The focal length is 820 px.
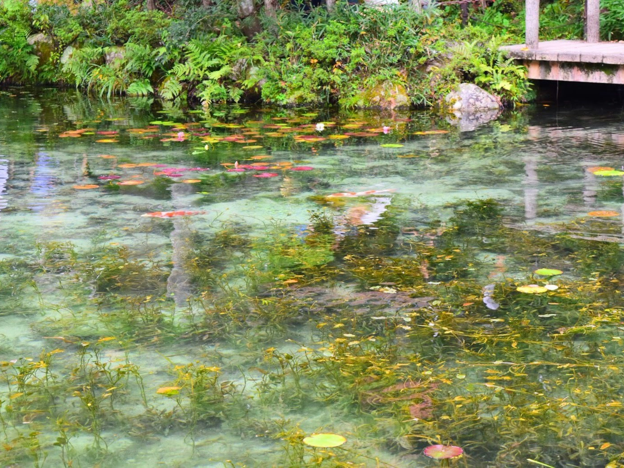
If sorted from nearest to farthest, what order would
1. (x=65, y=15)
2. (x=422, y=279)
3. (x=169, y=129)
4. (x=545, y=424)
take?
(x=545, y=424), (x=422, y=279), (x=169, y=129), (x=65, y=15)

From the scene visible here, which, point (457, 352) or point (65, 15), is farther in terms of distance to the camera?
point (65, 15)

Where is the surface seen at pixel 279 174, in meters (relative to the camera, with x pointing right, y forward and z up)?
(-0.24, 6.09, 0.44)

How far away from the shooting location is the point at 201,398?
8.72ft

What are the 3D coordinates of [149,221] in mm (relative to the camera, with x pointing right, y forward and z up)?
(-961, 4809, 71)

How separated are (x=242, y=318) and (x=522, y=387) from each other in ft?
3.90

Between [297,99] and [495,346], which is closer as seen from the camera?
[495,346]

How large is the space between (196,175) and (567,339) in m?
3.73

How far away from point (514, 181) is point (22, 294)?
3.40 meters

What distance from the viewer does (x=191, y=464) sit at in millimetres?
2282

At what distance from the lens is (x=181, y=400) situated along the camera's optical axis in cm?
264

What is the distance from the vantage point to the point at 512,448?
90.5 inches

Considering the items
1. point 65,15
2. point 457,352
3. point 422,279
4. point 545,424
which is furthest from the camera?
point 65,15

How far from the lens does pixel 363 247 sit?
13.7 feet

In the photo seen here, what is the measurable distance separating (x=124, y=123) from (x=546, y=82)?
5294mm

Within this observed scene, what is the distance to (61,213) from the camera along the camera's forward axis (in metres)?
5.04

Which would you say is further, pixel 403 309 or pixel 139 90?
pixel 139 90

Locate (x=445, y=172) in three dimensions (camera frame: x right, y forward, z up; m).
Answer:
(0.98, 5.99, 0.45)

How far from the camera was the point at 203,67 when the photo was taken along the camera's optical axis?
433 inches

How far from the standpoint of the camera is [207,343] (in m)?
3.09

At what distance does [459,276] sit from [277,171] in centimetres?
274

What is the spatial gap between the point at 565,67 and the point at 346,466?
791cm

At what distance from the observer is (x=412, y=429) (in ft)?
7.94
